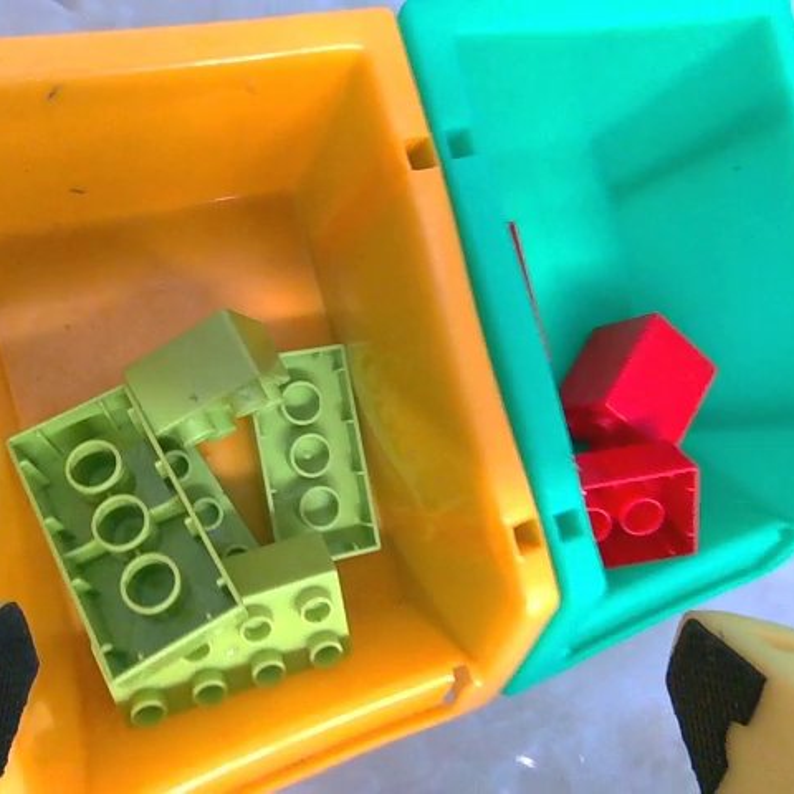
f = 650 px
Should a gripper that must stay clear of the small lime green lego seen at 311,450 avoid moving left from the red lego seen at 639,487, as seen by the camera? yes
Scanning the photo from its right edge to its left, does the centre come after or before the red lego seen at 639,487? after
